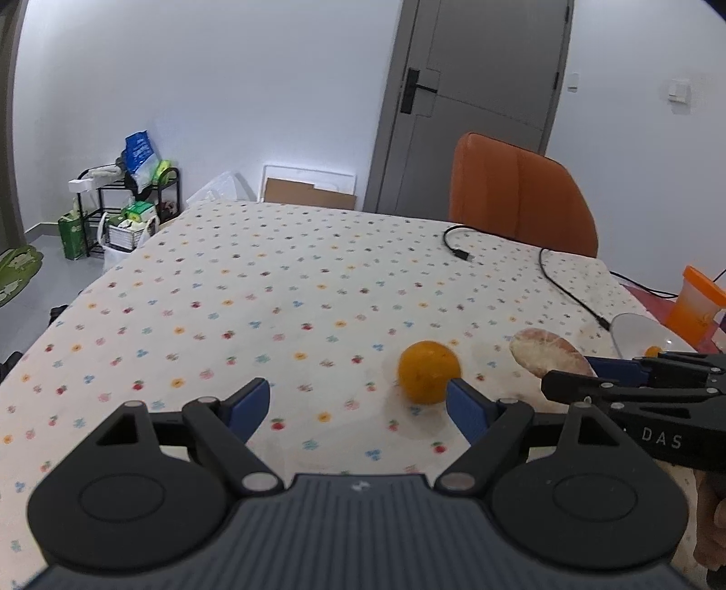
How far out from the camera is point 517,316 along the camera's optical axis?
305mm

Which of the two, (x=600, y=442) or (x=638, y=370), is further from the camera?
(x=638, y=370)

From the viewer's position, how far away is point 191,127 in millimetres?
1404

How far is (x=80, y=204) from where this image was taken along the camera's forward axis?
135.3 centimetres

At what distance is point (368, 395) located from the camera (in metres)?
0.199

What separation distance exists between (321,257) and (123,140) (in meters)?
1.869

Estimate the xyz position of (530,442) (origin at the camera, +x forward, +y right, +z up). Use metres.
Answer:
(0.084, 0.049, -0.041)

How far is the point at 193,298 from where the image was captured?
246 millimetres

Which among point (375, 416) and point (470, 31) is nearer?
point (375, 416)

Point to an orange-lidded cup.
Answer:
(697,304)

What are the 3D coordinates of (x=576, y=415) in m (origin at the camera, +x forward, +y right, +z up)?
(0.079, 0.062, -0.032)

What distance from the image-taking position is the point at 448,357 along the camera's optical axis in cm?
19.2

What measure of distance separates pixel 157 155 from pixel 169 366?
1811 millimetres

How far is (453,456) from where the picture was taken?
0.555ft

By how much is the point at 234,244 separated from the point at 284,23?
1.508 metres

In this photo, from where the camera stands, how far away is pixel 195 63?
4.002ft

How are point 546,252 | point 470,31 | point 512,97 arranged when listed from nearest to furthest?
point 546,252 < point 470,31 < point 512,97

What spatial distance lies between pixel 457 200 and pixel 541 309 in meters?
0.269
